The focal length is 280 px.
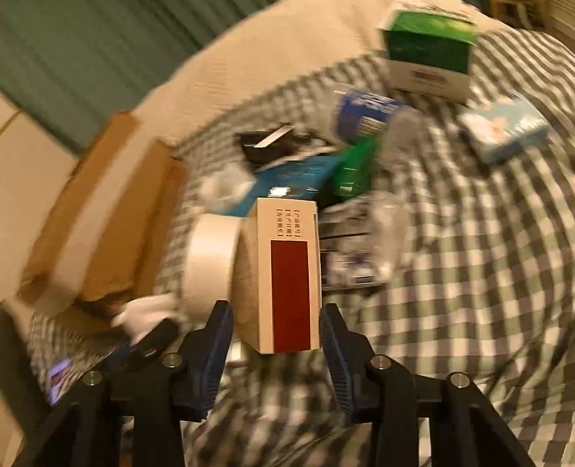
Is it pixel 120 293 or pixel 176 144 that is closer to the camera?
pixel 120 293

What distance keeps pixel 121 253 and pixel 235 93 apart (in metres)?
0.32

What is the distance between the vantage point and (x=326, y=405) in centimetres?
14.7

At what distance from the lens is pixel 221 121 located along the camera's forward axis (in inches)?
16.11

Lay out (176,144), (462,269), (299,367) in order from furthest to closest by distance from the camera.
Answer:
(176,144), (299,367), (462,269)

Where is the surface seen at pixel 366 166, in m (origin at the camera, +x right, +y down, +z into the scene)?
(0.061, -0.051, 0.202)

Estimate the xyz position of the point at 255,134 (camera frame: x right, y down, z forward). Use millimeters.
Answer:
(-34, -105, 277)

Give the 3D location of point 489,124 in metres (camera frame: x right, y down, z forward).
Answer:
(0.157, -0.085, 0.158)

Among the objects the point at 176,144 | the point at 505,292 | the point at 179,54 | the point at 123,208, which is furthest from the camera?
the point at 179,54

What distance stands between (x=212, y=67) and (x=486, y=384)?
24.36 inches

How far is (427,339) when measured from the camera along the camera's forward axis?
129mm

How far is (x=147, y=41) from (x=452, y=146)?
2204 millimetres

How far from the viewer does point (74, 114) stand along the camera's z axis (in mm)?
969

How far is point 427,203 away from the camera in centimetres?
18.9

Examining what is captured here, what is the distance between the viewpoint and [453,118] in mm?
197

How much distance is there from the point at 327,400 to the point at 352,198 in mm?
145

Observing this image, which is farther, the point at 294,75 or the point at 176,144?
the point at 176,144

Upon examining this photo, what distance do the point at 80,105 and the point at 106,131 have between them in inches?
48.19

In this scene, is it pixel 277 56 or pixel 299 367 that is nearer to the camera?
pixel 299 367

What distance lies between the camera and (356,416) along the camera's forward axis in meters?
0.06

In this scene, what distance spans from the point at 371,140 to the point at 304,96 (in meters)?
0.18

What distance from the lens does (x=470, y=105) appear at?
199mm

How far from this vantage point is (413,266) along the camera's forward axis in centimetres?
15.9
